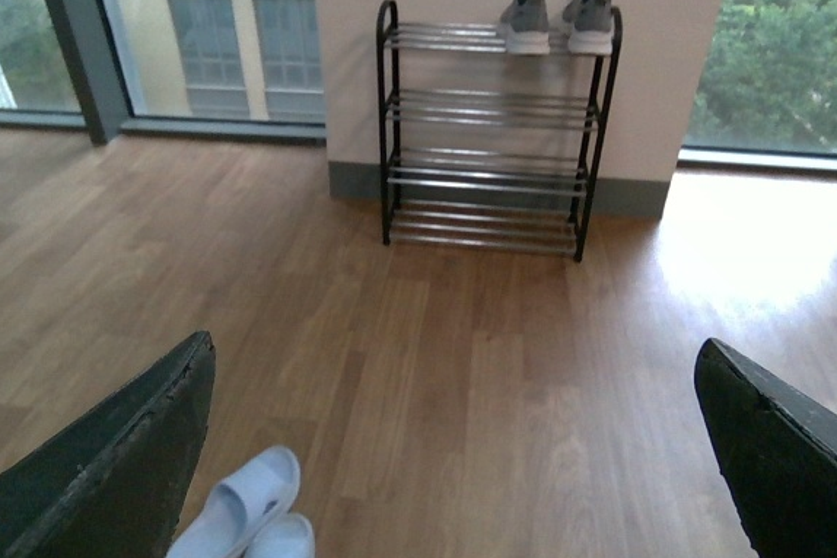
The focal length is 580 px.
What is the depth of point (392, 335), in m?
1.154
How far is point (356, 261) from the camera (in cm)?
136.2
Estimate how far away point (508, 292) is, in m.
1.265
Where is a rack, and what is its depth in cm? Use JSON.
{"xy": [493, 182], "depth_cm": 148.3}
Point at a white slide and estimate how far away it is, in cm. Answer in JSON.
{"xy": [254, 496], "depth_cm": 79.4}
